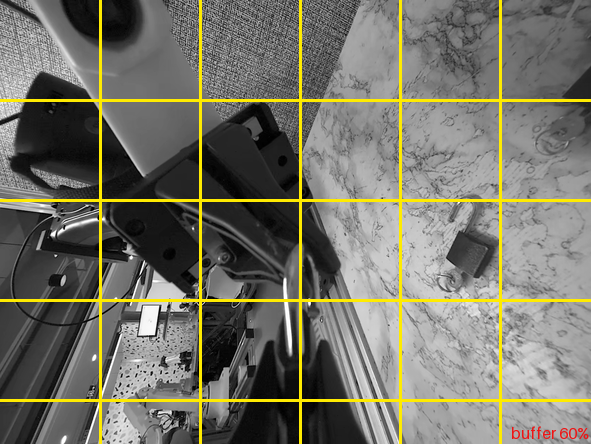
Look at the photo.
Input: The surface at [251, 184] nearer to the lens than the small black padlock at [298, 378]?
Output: No.
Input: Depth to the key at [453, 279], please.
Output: 23 cm or so.
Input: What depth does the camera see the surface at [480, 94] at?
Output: Somewhere near 23 cm.
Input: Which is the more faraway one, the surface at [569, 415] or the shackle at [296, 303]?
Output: Probably the surface at [569, 415].
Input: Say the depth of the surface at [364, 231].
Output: That's 37 cm.
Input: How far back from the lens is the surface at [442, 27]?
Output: 28 cm from the camera.
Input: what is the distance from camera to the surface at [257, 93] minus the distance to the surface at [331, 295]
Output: Depth difference is 18 cm.
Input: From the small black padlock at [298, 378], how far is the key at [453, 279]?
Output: It's about 22 cm.
